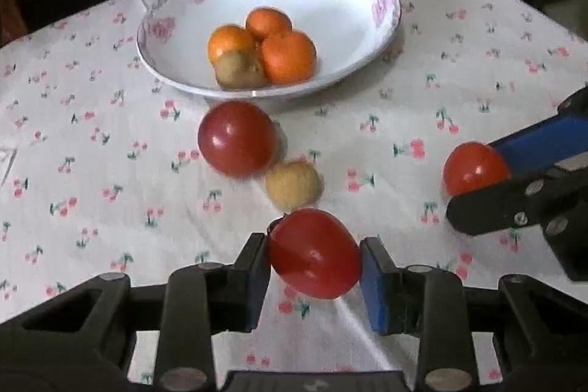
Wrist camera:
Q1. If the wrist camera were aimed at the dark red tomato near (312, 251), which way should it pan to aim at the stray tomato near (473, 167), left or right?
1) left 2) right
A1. 2

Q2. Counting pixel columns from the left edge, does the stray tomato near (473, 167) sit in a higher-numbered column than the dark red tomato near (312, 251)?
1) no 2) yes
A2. 2

